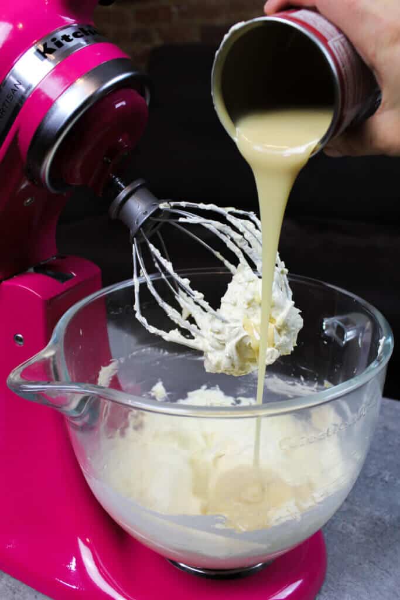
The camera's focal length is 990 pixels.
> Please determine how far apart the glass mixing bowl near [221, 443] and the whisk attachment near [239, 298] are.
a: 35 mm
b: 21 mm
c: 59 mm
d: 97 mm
d
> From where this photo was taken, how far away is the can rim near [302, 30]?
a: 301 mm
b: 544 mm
b
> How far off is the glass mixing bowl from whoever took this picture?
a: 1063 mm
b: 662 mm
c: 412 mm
b
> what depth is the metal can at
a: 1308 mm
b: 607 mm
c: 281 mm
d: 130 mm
b
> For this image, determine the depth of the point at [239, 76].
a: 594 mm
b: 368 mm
a
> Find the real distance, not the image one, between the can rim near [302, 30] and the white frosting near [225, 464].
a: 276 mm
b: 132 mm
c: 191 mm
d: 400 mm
a
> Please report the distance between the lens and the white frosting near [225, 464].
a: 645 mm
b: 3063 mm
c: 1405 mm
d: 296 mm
a
